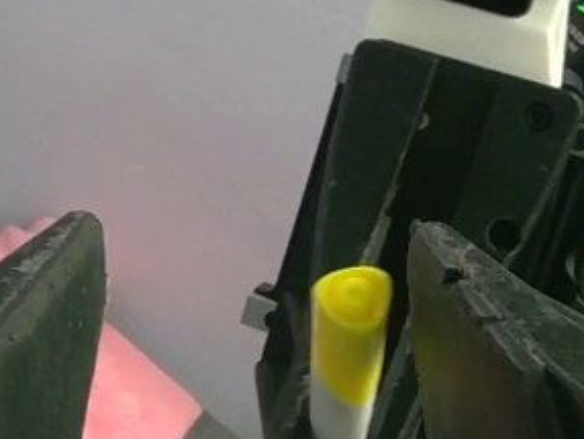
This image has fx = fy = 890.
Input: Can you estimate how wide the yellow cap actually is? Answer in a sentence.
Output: It's about 0.012 m across.
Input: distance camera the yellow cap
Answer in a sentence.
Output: The yellow cap sits about 0.141 m away.
